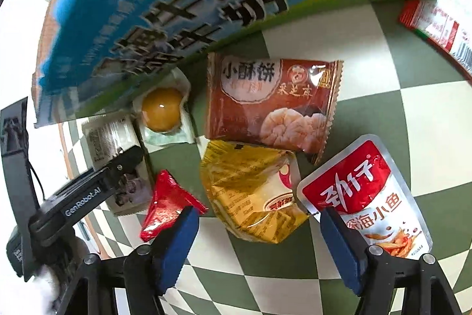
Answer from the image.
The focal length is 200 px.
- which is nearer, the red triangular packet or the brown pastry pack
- The brown pastry pack
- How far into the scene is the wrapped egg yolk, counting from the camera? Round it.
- 0.15 meters
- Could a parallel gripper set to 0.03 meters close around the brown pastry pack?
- No
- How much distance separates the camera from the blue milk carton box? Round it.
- 0.06 meters
